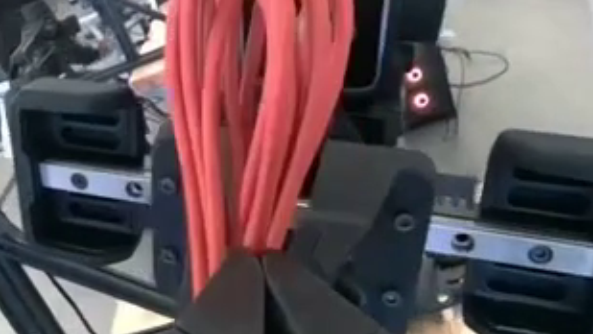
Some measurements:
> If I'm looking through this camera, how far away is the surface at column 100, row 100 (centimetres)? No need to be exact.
19 cm
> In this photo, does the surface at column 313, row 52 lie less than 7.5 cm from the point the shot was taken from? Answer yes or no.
no
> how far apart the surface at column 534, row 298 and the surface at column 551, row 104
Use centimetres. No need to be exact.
261 cm
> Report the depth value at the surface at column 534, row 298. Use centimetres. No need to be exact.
20 cm
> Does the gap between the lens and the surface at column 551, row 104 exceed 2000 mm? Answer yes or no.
yes
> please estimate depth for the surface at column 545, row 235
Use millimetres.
184 mm
